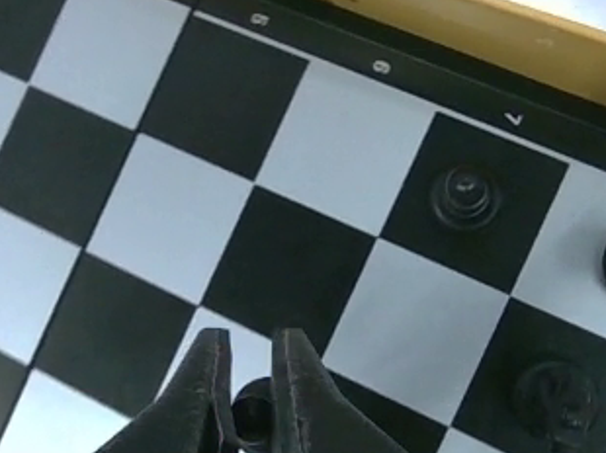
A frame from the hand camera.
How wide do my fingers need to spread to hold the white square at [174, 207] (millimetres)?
31
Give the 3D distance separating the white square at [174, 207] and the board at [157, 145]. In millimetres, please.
16
